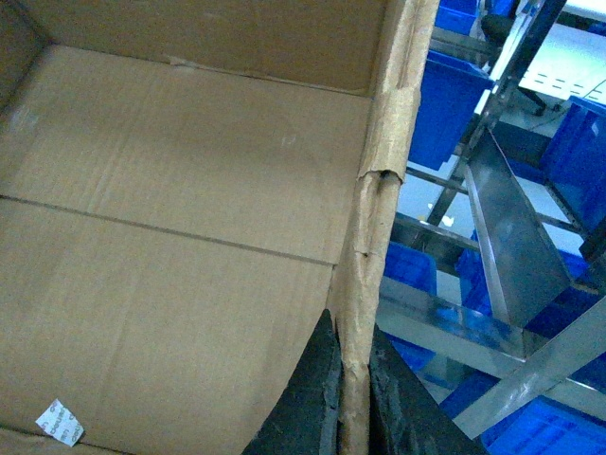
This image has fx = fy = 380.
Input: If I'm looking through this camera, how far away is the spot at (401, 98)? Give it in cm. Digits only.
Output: 9.5
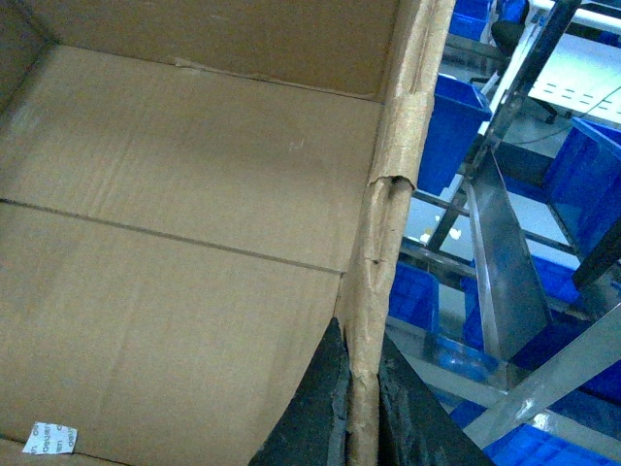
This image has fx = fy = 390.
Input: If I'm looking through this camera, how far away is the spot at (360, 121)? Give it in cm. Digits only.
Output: 31.0
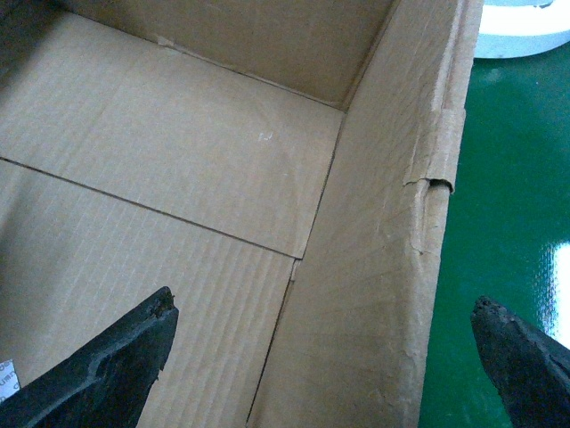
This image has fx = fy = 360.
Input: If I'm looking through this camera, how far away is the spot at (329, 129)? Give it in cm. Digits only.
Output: 31.8
